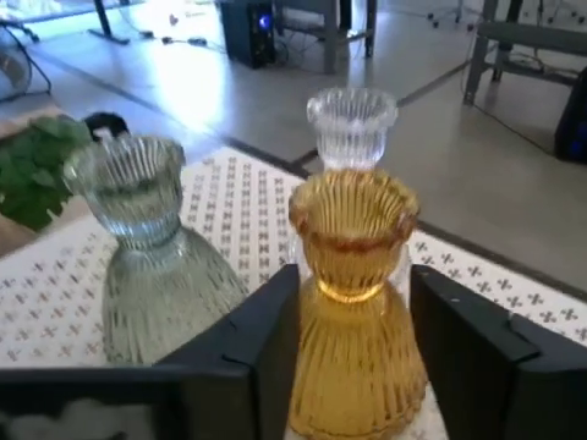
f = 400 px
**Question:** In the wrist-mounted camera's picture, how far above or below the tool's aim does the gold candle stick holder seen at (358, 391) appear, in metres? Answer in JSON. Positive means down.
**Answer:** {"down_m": 0.038}

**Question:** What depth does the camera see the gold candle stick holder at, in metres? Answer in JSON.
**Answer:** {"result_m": 0.123}

